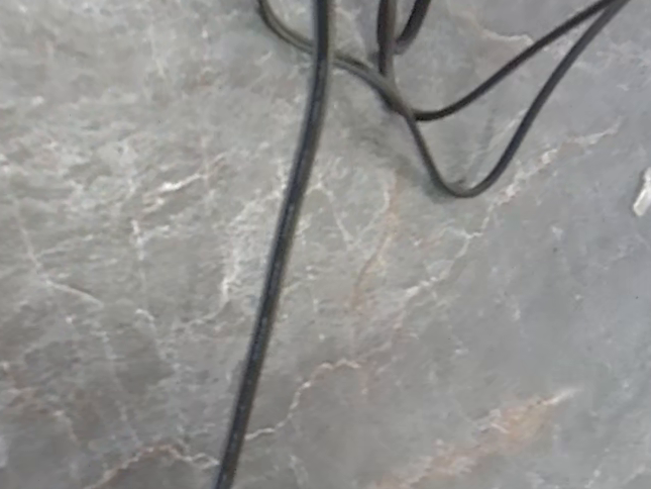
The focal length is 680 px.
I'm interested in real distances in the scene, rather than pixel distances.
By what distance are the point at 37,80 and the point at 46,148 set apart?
1.0 cm

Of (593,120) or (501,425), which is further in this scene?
(593,120)

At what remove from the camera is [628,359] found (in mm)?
210

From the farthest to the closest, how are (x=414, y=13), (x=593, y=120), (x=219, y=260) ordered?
(x=593, y=120), (x=414, y=13), (x=219, y=260)

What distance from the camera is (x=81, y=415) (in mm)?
102

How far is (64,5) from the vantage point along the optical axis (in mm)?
111

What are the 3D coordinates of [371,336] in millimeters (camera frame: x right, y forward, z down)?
(8, 148, 18)

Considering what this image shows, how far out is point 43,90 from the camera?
10.6 cm

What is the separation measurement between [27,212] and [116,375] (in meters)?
0.029

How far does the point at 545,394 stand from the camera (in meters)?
0.185

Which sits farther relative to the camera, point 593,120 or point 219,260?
point 593,120

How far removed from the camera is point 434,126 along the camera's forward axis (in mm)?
169

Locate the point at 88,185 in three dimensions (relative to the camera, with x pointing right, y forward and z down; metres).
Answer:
(-0.038, 0.109, -0.010)

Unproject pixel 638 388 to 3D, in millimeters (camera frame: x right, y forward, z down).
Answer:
(79, 212, 38)

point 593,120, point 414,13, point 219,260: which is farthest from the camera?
point 593,120

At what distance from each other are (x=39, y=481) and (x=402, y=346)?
0.083m

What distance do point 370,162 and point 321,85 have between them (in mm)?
18

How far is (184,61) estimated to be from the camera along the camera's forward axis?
12.6 centimetres

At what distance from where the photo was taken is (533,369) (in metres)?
0.183

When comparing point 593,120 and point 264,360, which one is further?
point 593,120

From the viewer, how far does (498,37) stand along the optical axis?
7.38 inches

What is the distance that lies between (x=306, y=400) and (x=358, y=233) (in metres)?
0.034

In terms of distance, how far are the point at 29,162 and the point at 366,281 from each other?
0.241 feet
